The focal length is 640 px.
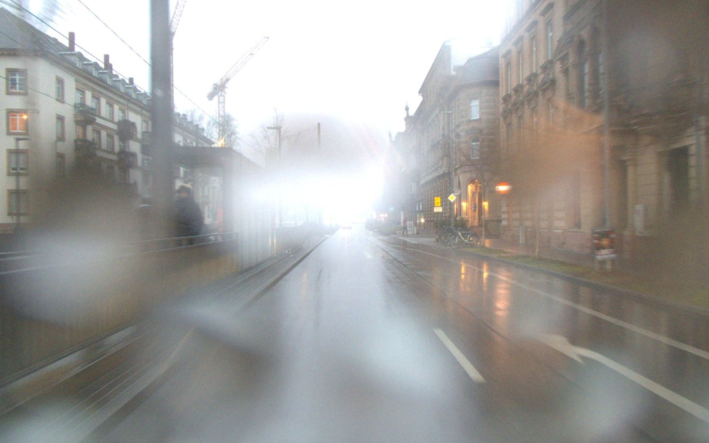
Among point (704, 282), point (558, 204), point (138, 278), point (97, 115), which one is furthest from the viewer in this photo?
point (97, 115)

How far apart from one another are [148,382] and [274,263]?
512 inches

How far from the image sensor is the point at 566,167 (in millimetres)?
30638

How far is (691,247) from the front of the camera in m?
19.1

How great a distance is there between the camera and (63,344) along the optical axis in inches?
202

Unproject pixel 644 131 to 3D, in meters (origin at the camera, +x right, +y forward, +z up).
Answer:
(9.25, 20.44, 2.73)

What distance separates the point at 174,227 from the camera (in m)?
9.72

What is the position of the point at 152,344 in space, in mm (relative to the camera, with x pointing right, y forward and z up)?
(-2194, 7039, -1273)

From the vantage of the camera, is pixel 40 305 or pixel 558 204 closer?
pixel 40 305

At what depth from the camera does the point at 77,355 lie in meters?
5.23

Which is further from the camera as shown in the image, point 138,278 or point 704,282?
point 704,282

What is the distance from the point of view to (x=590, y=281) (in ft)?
54.9

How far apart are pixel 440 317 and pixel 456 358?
128 ft

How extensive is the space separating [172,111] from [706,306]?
9.75 m

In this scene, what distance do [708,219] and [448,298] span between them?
86.8 ft

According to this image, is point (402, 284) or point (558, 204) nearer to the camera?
point (558, 204)

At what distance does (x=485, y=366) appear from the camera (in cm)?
693

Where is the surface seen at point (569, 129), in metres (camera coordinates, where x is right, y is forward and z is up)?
(8.86, 26.45, 3.60)

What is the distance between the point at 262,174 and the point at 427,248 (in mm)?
24333

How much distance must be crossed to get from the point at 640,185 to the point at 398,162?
907 inches

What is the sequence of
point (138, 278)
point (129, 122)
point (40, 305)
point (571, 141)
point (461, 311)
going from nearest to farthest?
point (40, 305), point (138, 278), point (571, 141), point (461, 311), point (129, 122)

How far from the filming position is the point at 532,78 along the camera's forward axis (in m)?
36.4

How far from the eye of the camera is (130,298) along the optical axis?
22.5 feet
